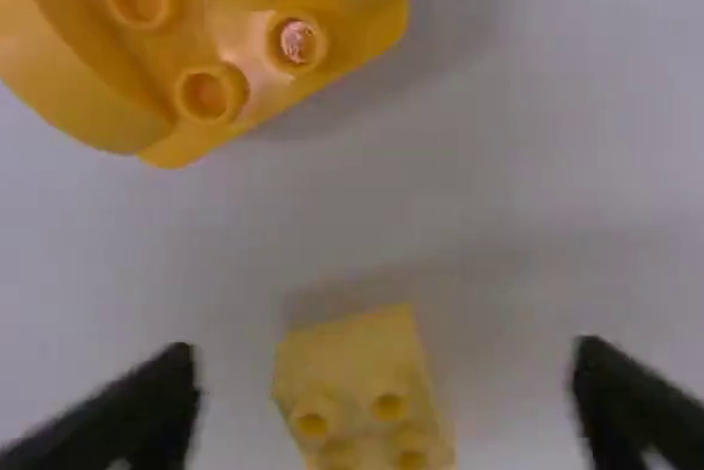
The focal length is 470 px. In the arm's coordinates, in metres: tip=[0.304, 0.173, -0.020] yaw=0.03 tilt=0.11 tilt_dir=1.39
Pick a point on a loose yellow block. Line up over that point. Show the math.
Loose yellow block: at (357, 362)
Going straight down, the gripper lands at: (387, 366)
Error right in the image ~ -0.006 m
Error up in the image ~ 0.000 m
Image right, in the arm's axes = (cos(yaw), sin(yaw)) = (cos(0.03), sin(0.03)) = (1.000, 0.030)
Image up, in the arm's axes = (-sin(yaw), cos(yaw)) = (-0.030, 1.000)
Move = error right * image right + error up * image up = -0.006 * (1.000, 0.030) + 0.000 * (-0.030, 1.000) = (-0.006, 0.000) m
Target = tip + move = (0.304, 0.173) + (-0.006, 0.000) = (0.298, 0.173) m
Distance to move = sqrt((-0.006)**2 + 0.000**2) = 0.006 m
Lined up before the move (within 0.02 m)? 0.006 < 0.02, so yes
